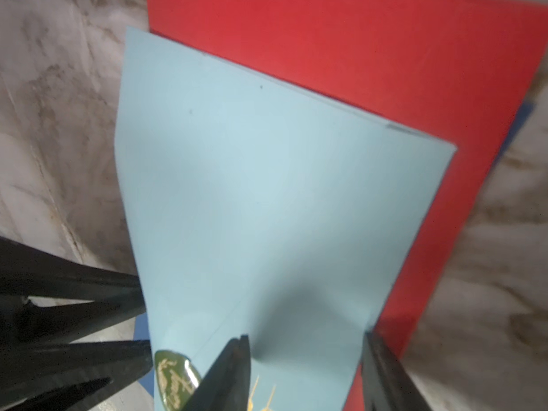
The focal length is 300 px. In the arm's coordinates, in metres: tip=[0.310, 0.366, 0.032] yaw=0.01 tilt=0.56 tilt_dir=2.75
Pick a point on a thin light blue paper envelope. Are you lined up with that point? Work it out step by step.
Thin light blue paper envelope: pixel (280, 190)
Spot straight below the gripper: (315, 341)
Gap right in the image ≈ -0.013 m
Gap up in the image ≈ 0.048 m
Image right, in the arm's axes = (cos(yaw), sin(yaw)) = (cos(0.01), sin(0.01)) = (1.000, 0.010)
Image up, in the arm's axes = (-sin(yaw), cos(yaw)) = (-0.010, 1.000)
Move = gap right × image right + gap up × image up = -0.013 × (1.000, 0.010) + 0.048 × (-0.010, 1.000) = (-0.013, 0.048) m
Goal = tip + move = (0.310, 0.366) + (-0.013, 0.048) = (0.297, 0.414) m
Length of the move = √((-0.013)² + 0.048²) = 0.050 m
Lined up (within 0.02 m)? 0.050 ≥ 0.02, so no
